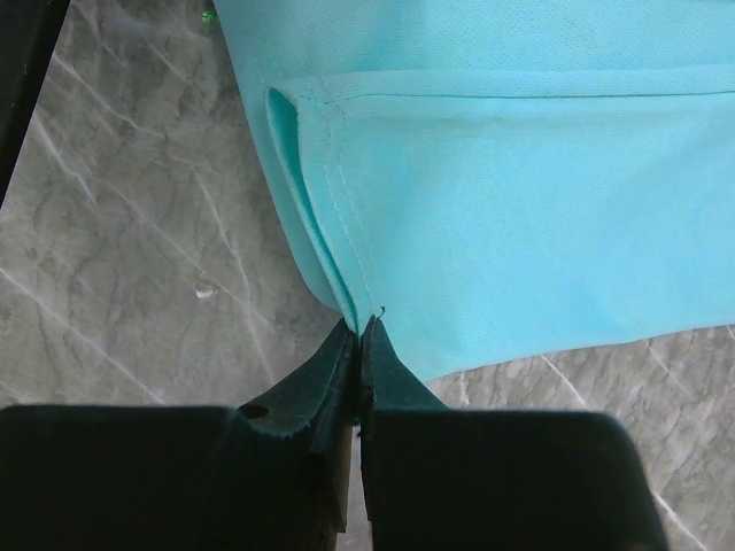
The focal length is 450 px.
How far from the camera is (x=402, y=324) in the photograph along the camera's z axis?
6.99 inches

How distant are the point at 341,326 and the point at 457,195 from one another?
70mm

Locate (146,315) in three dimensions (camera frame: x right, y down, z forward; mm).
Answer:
(-87, 16, 171)

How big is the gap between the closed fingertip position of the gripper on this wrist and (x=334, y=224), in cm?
3.7

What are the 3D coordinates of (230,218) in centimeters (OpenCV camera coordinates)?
(-5.4, -2.0, 16.6)

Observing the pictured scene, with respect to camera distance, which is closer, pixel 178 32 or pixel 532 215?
pixel 178 32

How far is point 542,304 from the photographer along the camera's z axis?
18.6cm

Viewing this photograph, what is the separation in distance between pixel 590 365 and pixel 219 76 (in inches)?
7.55

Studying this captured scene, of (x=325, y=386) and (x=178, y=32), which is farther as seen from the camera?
(x=178, y=32)

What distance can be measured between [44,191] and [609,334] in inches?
8.93

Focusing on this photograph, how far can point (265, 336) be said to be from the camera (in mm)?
179

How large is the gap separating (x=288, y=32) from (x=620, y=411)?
21.4cm

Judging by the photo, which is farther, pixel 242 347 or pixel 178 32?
pixel 242 347

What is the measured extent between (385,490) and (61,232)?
174 millimetres

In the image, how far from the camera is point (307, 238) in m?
0.16

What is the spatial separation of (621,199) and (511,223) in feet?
0.15

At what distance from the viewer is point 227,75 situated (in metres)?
0.15

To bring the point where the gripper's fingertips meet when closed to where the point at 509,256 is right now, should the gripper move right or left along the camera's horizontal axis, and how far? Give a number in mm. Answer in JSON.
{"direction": "right", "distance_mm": 58}

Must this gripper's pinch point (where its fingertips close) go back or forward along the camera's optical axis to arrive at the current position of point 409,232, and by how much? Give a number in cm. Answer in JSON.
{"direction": "forward", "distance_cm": 2.0}

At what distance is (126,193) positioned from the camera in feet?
0.52

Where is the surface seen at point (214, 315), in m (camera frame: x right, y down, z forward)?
(-0.063, 0.016, 0.174)

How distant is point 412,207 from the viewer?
167 millimetres

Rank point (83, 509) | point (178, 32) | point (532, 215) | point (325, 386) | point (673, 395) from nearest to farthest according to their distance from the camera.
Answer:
point (83, 509)
point (325, 386)
point (178, 32)
point (532, 215)
point (673, 395)

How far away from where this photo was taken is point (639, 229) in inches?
7.18

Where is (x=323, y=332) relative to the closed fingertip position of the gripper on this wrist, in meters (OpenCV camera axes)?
(-0.016, 0.005, 0.032)

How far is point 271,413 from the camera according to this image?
7.3 cm

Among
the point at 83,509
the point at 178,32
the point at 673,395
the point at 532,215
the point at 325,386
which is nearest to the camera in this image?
the point at 83,509
